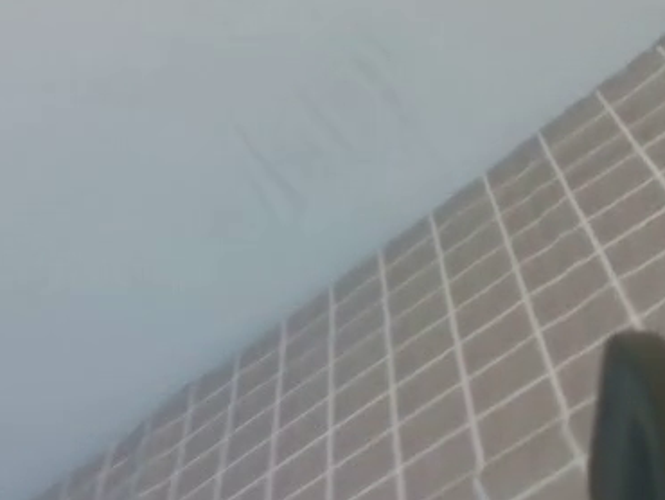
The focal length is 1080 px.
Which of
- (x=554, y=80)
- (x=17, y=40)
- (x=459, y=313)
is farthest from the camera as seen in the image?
(x=554, y=80)

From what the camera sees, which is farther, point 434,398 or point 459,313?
point 459,313

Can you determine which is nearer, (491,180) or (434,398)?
(434,398)

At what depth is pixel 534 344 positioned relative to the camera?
0.584 m

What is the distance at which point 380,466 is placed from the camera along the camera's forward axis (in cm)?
59.2

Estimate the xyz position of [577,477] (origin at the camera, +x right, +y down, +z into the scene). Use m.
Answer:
(0.105, 0.098, 0.482)

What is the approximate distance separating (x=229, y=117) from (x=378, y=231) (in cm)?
14.5

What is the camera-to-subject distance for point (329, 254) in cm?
82.6

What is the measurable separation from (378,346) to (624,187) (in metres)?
0.180

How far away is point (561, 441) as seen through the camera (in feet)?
1.667

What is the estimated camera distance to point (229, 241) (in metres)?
0.813

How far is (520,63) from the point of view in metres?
0.779

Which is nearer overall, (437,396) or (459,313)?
(437,396)

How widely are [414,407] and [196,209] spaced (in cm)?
26.2

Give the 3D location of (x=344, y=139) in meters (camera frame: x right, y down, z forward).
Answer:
(0.009, -0.081, 0.787)

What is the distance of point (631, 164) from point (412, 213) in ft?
0.632

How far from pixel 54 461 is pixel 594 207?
484mm

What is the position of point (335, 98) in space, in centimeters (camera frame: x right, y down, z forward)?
(0.2, -10.9, 77.3)

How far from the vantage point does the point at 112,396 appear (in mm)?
862

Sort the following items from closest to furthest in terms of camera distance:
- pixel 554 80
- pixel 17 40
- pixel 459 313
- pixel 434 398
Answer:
pixel 434 398
pixel 459 313
pixel 17 40
pixel 554 80

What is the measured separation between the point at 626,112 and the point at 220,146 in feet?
0.918

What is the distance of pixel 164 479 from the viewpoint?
76.5 centimetres

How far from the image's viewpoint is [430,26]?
2.489 feet
